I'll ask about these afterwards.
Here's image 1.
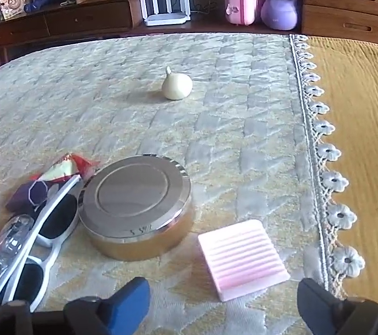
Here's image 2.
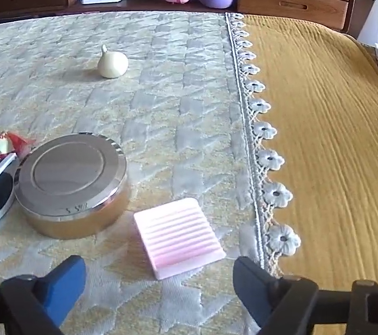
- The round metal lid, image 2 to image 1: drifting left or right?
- Right.
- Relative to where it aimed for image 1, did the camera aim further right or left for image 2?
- Right.
